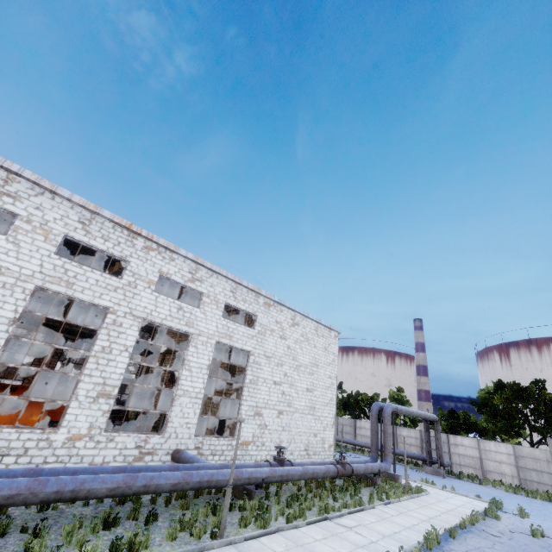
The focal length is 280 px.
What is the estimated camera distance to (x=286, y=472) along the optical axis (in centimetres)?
1302

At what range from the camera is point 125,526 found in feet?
27.2

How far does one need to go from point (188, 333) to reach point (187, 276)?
3.30m

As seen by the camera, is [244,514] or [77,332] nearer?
[244,514]

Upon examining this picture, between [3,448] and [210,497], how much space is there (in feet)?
25.7

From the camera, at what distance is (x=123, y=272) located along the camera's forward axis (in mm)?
13922

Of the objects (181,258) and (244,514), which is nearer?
(244,514)

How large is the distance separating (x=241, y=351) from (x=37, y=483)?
12.4 m

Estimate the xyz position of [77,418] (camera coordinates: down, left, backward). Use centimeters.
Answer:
(588, 819, -1138)

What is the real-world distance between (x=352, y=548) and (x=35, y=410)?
14381 mm

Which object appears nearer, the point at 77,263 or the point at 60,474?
the point at 60,474

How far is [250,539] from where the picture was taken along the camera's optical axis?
8.66 meters

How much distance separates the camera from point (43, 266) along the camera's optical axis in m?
11.6

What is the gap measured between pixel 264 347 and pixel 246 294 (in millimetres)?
3939

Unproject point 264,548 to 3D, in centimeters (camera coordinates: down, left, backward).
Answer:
(819, 35, -830)

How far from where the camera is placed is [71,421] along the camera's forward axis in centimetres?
1123

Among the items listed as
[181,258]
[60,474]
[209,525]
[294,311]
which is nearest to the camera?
[60,474]

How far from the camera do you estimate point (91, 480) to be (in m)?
7.94

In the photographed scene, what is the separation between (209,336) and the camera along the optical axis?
16.5m

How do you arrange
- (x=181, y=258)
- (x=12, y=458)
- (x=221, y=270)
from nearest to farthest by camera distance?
(x=12, y=458) < (x=181, y=258) < (x=221, y=270)

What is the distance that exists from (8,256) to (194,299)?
14675mm

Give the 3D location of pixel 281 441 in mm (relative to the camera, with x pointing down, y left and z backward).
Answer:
(11296, -383, -18875)

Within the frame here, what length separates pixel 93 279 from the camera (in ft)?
42.1
